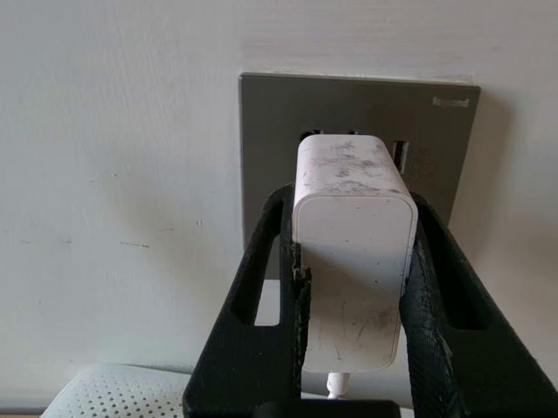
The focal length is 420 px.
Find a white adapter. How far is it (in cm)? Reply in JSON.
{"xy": [353, 251], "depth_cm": 10.4}
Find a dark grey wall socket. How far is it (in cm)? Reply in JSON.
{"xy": [358, 108], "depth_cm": 16.2}
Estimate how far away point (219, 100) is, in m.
0.17
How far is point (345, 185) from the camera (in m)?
0.10
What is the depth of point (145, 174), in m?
0.18
